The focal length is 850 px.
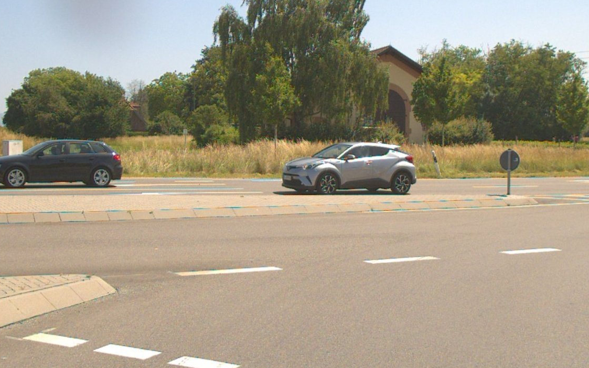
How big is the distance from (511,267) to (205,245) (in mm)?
4606

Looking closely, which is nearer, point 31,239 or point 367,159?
point 31,239

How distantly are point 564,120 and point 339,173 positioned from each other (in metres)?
29.1

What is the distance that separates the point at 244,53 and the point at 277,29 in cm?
549

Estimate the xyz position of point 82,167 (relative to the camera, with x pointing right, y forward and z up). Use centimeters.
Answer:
(-647, 2553, 47)

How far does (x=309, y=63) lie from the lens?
202 ft

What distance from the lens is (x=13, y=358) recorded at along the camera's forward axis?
6103 millimetres

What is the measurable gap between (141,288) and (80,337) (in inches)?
100

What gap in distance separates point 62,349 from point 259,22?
58.2 metres

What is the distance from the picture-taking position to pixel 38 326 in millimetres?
7110

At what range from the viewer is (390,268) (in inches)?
460

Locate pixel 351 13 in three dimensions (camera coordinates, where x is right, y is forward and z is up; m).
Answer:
(4.29, 63.87, 12.29)

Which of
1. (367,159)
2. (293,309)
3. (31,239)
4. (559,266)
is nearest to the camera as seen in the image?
(293,309)

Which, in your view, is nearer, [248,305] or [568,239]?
[248,305]

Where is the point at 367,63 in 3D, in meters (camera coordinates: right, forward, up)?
(5.62, 65.26, 8.84)

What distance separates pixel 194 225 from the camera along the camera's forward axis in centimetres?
1625

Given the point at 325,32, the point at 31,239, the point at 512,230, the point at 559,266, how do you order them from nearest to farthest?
the point at 559,266 → the point at 31,239 → the point at 512,230 → the point at 325,32

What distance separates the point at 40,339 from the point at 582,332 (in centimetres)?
482

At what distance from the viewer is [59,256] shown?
11.5 m

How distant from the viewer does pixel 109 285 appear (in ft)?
29.4

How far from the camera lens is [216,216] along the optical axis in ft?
60.3

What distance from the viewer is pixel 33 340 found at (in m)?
6.56
